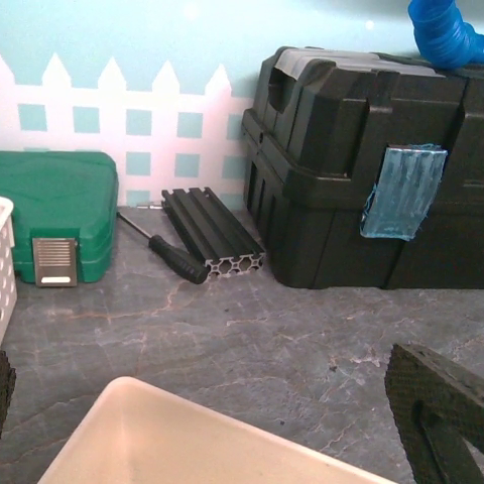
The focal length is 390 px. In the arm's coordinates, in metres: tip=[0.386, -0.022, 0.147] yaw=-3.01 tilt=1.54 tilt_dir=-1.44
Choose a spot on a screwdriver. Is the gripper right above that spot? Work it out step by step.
Screwdriver: at (179, 261)
Spot straight below the gripper: below the picture
Offset right in the picture ≈ -0.017 m
Offset up in the picture ≈ 0.241 m
Picture right, in the arm's axes = (cos(yaw), sin(yaw)) = (cos(-3.01), sin(-3.01)) = (-0.991, -0.131)
Picture up, in the arm's axes = (-sin(yaw), cos(yaw)) = (0.131, -0.991)
Move = offset right · picture right + offset up · picture up = -0.017 · (-0.991, -0.131) + 0.241 · (0.131, -0.991) = (0.048, -0.237) m
Goal = tip + move = (0.386, -0.022) + (0.048, -0.237) = (0.434, -0.259) m
Distance to move = √(0.048² + (-0.237)²) = 0.242 m
Lined up (within 0.02 m)? 0.242 ≥ 0.02, so no
